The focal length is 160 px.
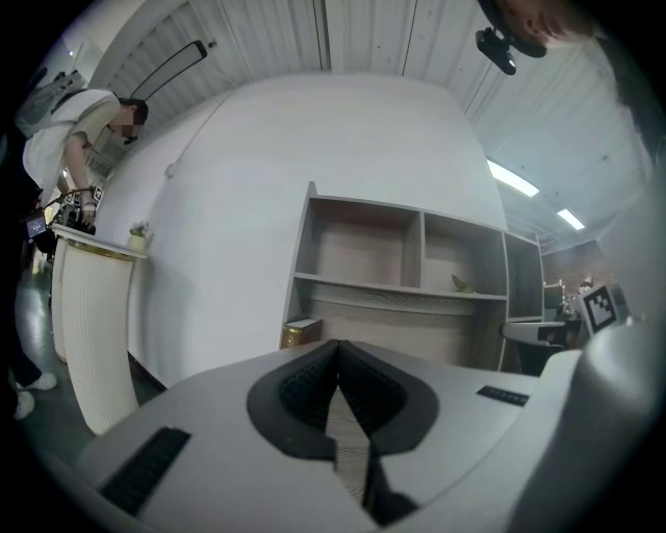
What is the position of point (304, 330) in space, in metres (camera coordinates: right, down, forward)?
(-0.067, 0.142, 0.324)

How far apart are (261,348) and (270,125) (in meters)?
1.085

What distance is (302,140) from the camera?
2.042 ft

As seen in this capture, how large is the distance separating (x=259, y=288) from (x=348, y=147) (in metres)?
0.686

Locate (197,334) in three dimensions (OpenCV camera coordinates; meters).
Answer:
(-0.545, 0.274, 0.472)

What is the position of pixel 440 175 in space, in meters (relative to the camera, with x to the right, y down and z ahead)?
(0.460, -0.395, 0.557)

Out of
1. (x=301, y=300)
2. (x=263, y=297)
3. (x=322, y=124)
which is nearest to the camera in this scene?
(x=301, y=300)

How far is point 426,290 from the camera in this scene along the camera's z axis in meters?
0.339

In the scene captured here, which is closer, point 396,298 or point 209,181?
point 396,298

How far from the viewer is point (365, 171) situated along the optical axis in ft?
1.866

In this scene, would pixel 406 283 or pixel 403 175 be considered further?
pixel 403 175

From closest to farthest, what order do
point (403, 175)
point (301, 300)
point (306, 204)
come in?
point (306, 204) < point (301, 300) < point (403, 175)

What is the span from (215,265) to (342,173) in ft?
2.011

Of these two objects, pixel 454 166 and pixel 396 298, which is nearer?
pixel 396 298

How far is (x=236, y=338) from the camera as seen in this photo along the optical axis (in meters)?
0.465

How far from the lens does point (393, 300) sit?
1.478ft

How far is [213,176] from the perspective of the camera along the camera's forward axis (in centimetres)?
61.3

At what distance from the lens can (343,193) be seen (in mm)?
551

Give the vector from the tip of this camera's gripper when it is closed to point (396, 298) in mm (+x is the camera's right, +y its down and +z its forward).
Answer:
(177, 46, 340)

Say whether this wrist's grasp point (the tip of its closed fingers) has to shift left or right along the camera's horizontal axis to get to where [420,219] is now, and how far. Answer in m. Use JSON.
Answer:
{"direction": "right", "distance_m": 0.215}

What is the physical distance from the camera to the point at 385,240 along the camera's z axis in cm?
50.3

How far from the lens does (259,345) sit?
45.9 cm

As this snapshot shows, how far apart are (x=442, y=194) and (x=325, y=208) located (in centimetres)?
49.5

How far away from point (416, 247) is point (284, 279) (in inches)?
16.01

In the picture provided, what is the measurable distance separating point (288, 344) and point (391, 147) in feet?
2.750

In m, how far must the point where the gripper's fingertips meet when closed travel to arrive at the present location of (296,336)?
0.233

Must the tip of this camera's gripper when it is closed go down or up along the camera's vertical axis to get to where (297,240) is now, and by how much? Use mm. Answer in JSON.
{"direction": "up", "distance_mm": 113}
